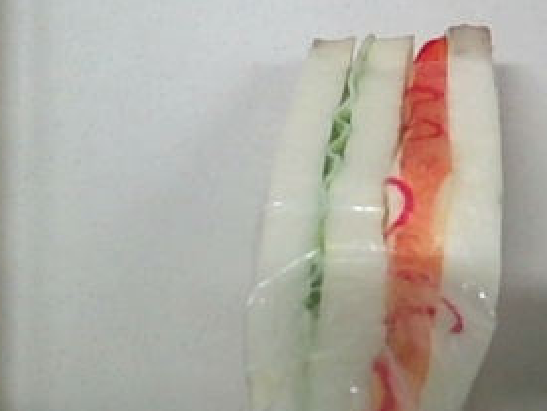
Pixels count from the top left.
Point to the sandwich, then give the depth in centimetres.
(374, 289), 13 cm

